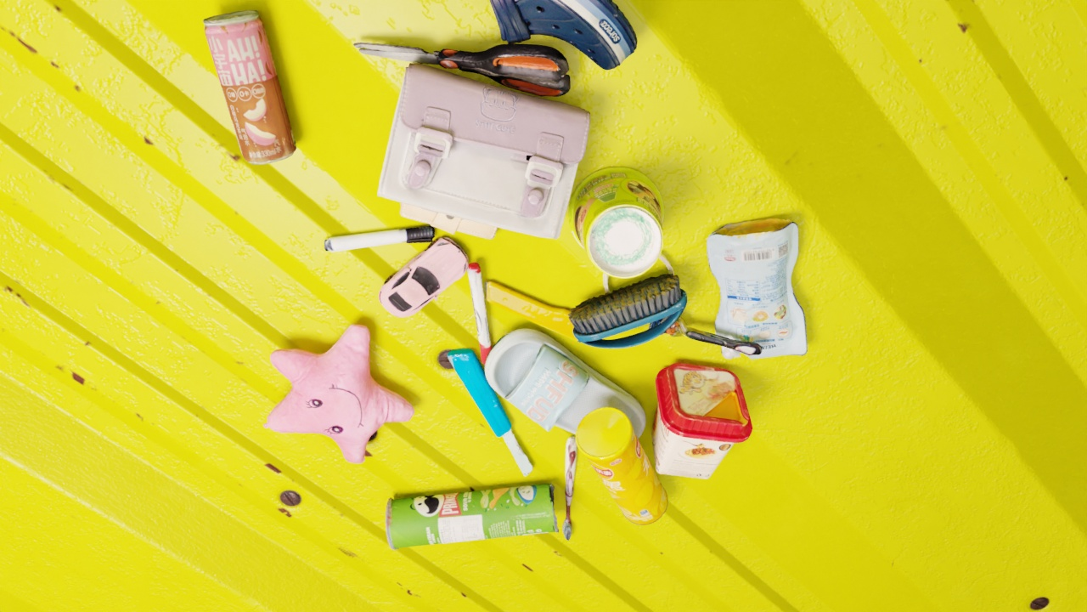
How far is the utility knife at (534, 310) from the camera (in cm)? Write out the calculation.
Opposite edges: (486, 292), (572, 325)
Real size across the view ≈ 11.4 cm
Size in the image = √((572 − 486)² + (325 − 292)²) = 92 px
Focal length ≈ 780 px
Distance = focal length × real size / size in the image = 780 × 11.4 / 92 = 96.7 cm
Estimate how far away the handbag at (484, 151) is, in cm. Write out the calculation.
Opposite edges: (390, 131), (573, 182)
Real size across the view ≈ 20.2 cm
Size in the image = √((573 − 390)² + (182 − 131)²) = 190 px
Distance = focal length × real size / size in the image = 780 × 20.2 / 190 = 82.9 cm
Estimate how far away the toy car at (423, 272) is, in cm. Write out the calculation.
Opposite edges: (385, 310), (461, 248)
Real size across the view ≈ 11.7 cm
Size in the image = √((461 − 385)² + (310 − 248)²) = 98 px
Distance = focal length × real size / size in the image = 780 × 11.7 / 98 = 93.1 cm
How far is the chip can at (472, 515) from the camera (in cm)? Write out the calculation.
Opposite edges: (385, 524), (554, 507)
Real size across the view ≈ 23.8 cm
Size in the image = √((554 − 385)² + (524 − 507)²) = 170 px
Distance = focal length × real size / size in the image = 780 × 23.8 / 170 = 109.2 cm
